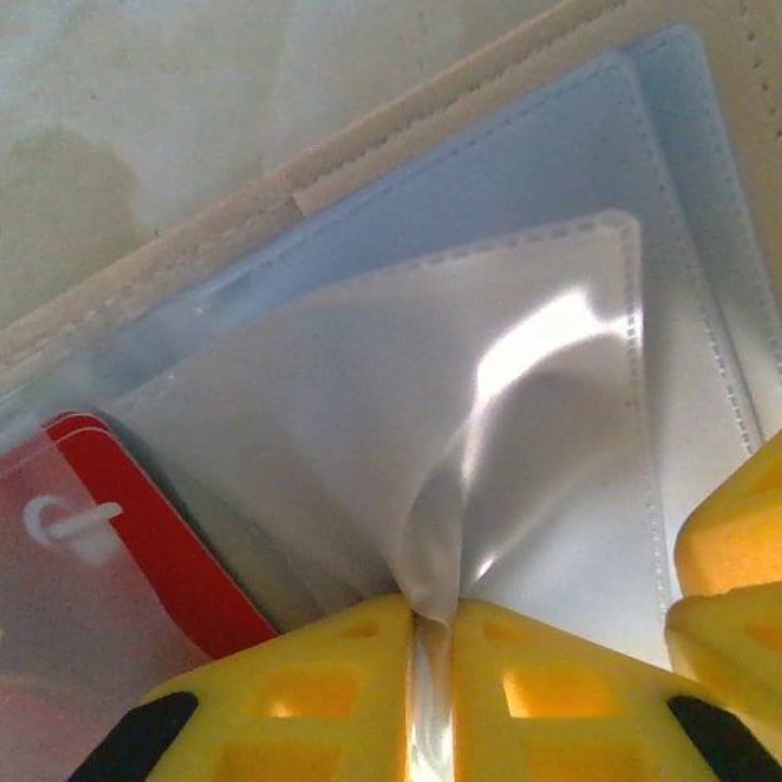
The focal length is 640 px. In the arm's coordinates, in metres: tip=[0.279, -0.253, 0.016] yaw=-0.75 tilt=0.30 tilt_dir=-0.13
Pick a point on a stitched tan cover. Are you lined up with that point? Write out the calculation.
Stitched tan cover: pixel (769, 131)
Going straight down, the gripper lands at: (433, 630)
Error right in the picture ≈ 0.046 m
Error up in the picture ≈ 0.070 m
Picture right, in the arm's axes = (cos(yaw), sin(yaw)) = (cos(-0.75), sin(-0.75)) = (0.732, -0.682)
Picture up, in the arm's axes = (-sin(yaw), cos(yaw)) = (0.682, 0.732)
Move = error right * picture right + error up * picture up = 0.046 * (0.732, -0.682) + 0.070 * (0.682, 0.732) = (0.081, 0.020) m
New position = tip + move = (0.279, -0.253) + (0.081, 0.020) = (0.360, -0.233) m
Length of the move = sqrt(0.081^2 + 0.020^2) = 0.083 m
Lined up (within 0.02 m)? 0.083 >= 0.02, so no
